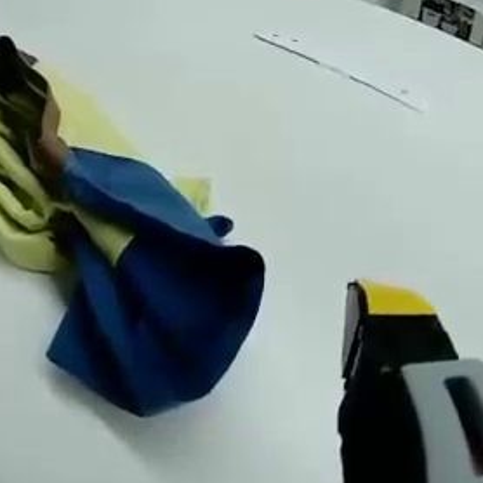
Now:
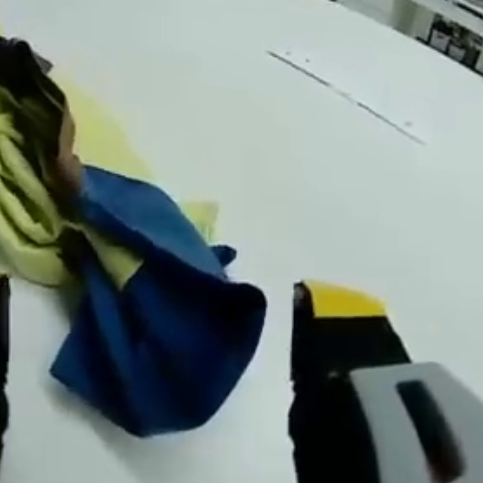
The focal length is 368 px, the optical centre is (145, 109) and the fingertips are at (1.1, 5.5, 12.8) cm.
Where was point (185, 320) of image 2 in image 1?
[181, 291]
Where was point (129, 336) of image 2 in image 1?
[126, 314]
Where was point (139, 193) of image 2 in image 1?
[128, 170]
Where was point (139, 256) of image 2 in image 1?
[130, 230]
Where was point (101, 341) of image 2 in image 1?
[96, 322]
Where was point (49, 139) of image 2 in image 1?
[35, 128]
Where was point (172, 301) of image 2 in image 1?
[168, 273]
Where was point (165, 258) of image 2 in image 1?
[156, 226]
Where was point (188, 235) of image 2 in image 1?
[180, 206]
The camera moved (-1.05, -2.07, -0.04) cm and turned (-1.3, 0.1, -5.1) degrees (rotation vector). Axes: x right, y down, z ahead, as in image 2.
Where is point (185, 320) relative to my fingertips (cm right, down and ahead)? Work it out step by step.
In image 1: (181, 291)
Lens distortion: too large to triangulate
Depth by eye ≈ 15.8 cm
Right of the camera ≈ 1.9 cm
Down from the camera ≈ 10.3 cm
From the fingertips = (right, down, depth) - fingertips = (1.9, 10.3, 15.8) - (1.1, 5.5, 12.8) = (0.8, 4.8, 3.0) cm
Between the fingers? no
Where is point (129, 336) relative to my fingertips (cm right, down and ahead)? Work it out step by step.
In image 1: (126, 314)
Lens distortion: too large to triangulate
Depth by eye ≈ 15.7 cm
Right of the camera ≈ -0.8 cm
Down from the camera ≈ 11.2 cm
From the fingertips = (right, down, depth) - fingertips = (-0.8, 11.2, 15.7) - (1.1, 5.5, 12.8) = (-1.9, 5.7, 2.9) cm
Between the fingers? no
